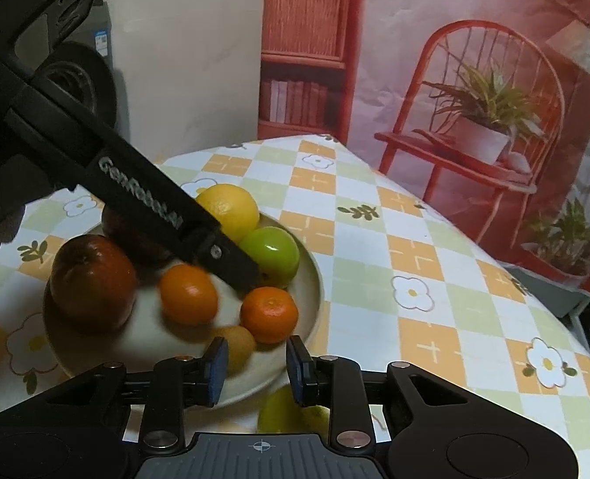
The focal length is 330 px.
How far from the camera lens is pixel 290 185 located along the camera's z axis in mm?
383

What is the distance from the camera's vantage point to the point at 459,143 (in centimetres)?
67.7

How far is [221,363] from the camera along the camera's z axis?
0.367 feet

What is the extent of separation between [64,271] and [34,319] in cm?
7.9

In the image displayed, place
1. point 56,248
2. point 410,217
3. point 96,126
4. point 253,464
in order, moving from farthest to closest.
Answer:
1. point 410,217
2. point 56,248
3. point 96,126
4. point 253,464

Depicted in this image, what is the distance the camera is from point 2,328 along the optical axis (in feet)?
0.559

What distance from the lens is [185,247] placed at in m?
0.112

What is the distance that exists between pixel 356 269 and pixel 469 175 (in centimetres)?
60.3

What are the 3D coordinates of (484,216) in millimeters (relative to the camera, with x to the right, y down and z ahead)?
(500, -69, 760)

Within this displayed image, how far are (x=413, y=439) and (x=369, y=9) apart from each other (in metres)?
0.723

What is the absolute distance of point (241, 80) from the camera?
3.166ft

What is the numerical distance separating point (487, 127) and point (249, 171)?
0.587 m

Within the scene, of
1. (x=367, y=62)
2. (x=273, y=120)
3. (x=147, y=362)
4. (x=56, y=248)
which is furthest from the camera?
(x=273, y=120)

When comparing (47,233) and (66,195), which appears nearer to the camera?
(47,233)

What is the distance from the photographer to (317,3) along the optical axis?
0.552 metres

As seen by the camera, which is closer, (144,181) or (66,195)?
(144,181)

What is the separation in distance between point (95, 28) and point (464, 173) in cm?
122.6

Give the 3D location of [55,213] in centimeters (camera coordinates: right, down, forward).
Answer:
(-26.1, -3.4, 29.0)

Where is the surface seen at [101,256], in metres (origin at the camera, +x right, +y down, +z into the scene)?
(-0.114, 0.008, 0.171)

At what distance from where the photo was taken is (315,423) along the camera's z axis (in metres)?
0.131

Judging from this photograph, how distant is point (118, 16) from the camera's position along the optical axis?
842 millimetres

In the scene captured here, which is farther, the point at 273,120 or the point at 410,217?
the point at 273,120

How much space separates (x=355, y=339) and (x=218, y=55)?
1011 millimetres
